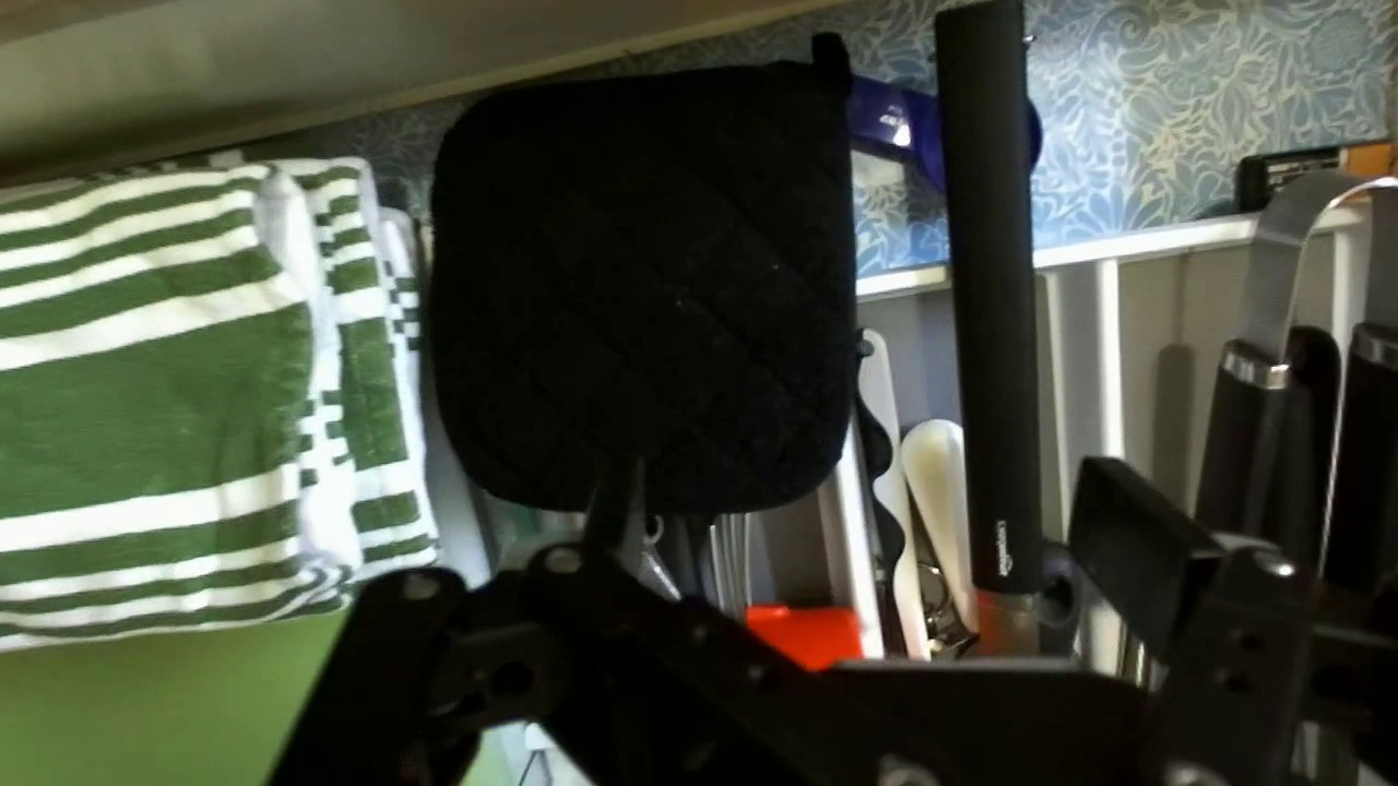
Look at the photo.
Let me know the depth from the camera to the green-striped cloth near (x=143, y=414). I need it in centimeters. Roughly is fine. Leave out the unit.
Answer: 28
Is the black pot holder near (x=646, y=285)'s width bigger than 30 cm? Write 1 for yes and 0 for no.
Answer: 0
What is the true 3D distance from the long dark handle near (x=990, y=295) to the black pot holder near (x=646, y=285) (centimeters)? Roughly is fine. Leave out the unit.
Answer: 12
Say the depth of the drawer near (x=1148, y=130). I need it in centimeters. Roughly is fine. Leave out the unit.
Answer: 32
